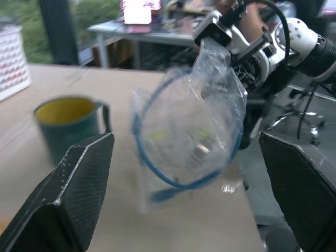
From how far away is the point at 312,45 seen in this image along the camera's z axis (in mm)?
309

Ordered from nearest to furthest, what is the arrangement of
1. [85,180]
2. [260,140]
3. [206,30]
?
[85,180]
[260,140]
[206,30]

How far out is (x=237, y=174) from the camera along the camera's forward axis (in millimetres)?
320

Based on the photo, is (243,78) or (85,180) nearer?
(85,180)

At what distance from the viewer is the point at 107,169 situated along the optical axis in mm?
90

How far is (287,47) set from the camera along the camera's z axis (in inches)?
11.36

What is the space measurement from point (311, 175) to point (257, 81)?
0.847ft

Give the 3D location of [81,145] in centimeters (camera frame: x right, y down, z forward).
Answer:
(-3.2, 0.7, 7.6)

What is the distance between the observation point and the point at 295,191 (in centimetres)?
7.2

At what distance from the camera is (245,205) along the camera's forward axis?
27.8cm

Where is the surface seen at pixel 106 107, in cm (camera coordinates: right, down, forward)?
(-10.5, -3.4, 35.6)

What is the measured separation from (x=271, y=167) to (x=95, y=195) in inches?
2.82

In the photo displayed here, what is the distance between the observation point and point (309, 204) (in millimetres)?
66

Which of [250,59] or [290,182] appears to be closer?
[290,182]

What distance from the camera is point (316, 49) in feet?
1.017

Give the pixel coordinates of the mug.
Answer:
(68, 126)

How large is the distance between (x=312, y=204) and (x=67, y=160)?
8.0 centimetres

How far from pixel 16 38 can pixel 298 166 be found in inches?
25.20
